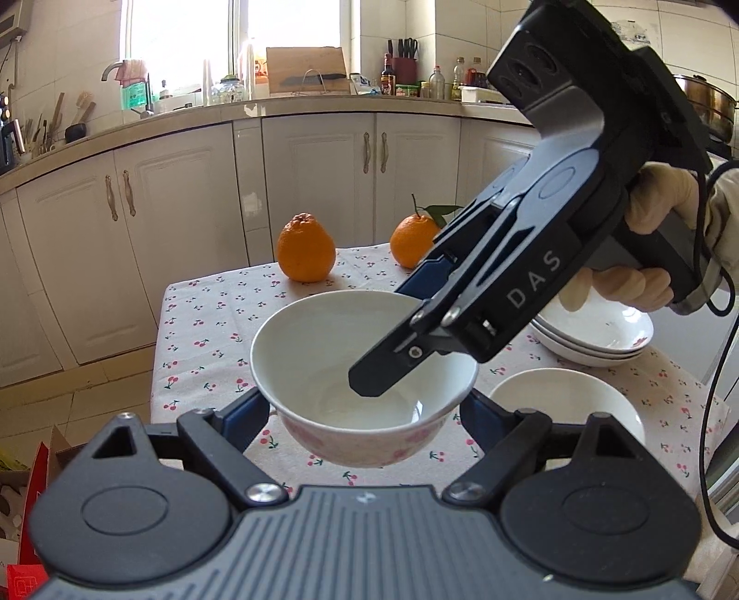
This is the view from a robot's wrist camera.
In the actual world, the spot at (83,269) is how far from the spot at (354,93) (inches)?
51.0
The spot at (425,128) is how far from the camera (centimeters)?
111.2
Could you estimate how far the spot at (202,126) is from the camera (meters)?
0.799
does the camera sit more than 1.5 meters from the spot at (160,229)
No
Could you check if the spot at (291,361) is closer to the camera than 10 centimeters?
No
